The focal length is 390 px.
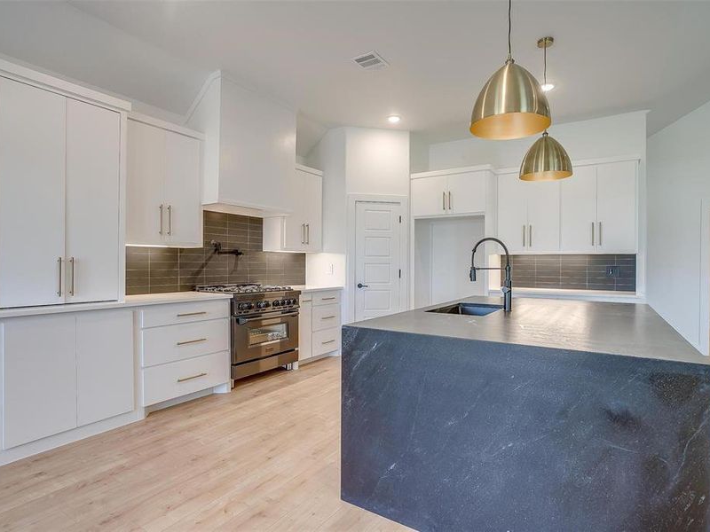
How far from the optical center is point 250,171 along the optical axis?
389cm

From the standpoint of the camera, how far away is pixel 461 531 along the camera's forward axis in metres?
1.61

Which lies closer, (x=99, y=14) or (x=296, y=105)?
(x=99, y=14)

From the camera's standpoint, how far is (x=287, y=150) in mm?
4295

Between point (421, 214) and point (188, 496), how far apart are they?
3994 millimetres

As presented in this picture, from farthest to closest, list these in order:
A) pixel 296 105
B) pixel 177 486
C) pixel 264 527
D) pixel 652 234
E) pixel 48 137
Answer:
pixel 652 234, pixel 296 105, pixel 48 137, pixel 177 486, pixel 264 527

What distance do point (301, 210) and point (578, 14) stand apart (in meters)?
3.28

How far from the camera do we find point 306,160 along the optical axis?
560 cm

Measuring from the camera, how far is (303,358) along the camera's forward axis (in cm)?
449

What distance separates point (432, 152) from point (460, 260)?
5.45 ft

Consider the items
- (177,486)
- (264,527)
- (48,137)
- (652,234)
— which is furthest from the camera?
(652,234)

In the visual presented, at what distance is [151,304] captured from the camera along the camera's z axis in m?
3.01

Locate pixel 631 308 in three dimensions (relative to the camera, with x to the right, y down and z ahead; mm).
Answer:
(1890, 287, 2579)

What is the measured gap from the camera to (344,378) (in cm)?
193

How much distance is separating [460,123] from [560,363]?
159 inches

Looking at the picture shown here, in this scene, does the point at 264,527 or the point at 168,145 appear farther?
the point at 168,145

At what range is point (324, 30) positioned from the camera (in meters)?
2.96

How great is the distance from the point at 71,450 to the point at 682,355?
10.8 ft

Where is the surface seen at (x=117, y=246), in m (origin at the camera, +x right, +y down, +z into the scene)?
(-1.75, -0.14, 2.92)

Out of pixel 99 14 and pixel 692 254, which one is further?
pixel 692 254

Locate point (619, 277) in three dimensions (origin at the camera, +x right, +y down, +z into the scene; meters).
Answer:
(3.09, 0.13, 4.41)

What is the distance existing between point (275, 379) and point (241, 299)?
0.96m

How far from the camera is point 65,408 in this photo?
8.42 ft
